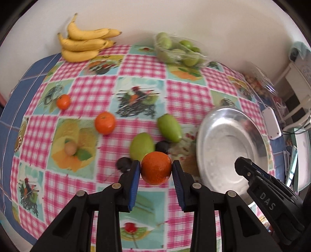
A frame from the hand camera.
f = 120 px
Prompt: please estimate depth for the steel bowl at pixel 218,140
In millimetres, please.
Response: 236 millimetres

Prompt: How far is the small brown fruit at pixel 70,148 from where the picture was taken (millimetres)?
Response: 169 millimetres

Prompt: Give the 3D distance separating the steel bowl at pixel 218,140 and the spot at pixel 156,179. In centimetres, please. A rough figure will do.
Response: 19 centimetres

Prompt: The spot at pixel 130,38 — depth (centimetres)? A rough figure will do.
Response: 33 centimetres

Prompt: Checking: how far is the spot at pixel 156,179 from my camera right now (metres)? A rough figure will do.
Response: 0.11 metres

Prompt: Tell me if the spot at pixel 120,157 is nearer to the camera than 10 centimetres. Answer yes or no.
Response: no

